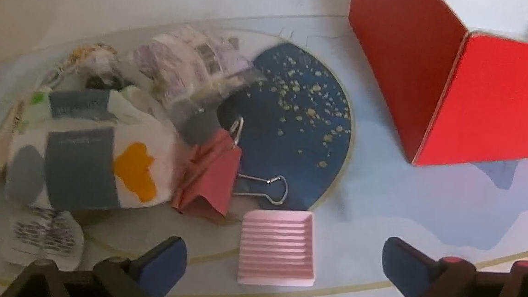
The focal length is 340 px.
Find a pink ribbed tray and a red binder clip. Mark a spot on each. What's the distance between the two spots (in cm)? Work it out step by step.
Pink ribbed tray: at (278, 247), depth ≈ 18.7 cm
Red binder clip: at (213, 174), depth ≈ 19.4 cm
Difference in the image plane ≈ 5.5 cm
Depth difference = 19.4 − 18.7 = 0.7 cm
Straight-line distance = √(difference in the image plane² + depth difference²) = √(5.5² + 0.7²) = 5.5 cm
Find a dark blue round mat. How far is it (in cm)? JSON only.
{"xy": [308, 105], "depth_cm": 26.0}
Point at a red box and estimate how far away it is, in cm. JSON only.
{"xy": [501, 91], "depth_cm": 16.7}
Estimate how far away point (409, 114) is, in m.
0.219
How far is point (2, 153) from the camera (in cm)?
17.2
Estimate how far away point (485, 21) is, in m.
0.343
